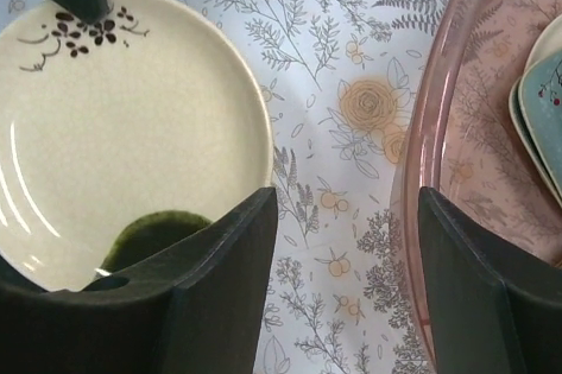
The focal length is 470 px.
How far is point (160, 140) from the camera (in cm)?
22.9
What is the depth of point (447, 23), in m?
0.199
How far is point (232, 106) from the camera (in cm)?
22.3
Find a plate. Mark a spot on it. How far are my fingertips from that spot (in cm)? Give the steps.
Where the fingertips would meet: pixel (346, 199), depth ≈ 14.9 cm
Plate: pixel (114, 122), depth ≈ 22.9 cm
Ahead = object depth − fingertip depth = 22.9 − 14.9 = 8.0 cm
Right of the fingertips ≈ -11.5 cm
Down from the fingertips ≈ -2.7 cm
Distance = √(ahead² + right² + down²) = √(8.0² + (-11.5)² + (-2.7)²) = 14.3 cm
